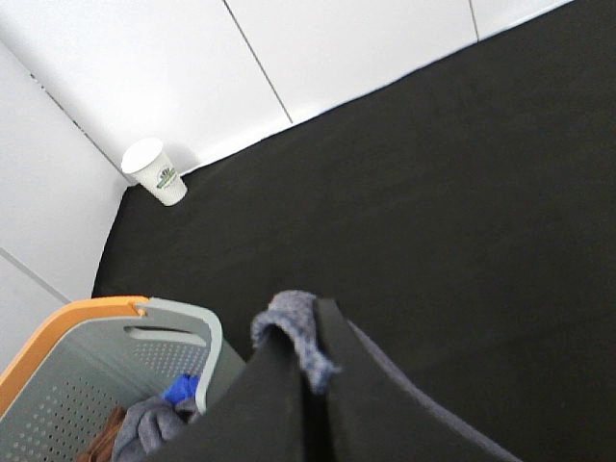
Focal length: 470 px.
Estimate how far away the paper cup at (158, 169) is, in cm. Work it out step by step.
True size: about 14.1 cm
Edge pixels: (130, 146), (186, 191)
Apparent size = sqrt((186 - 130)^2 + (191 - 146)^2) = 72 px
Depth = focal length * true size / apparent size = 470 * 14.1 / 72 = 92.0 cm
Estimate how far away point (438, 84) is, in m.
0.869
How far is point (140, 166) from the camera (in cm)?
91.9
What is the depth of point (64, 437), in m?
0.539
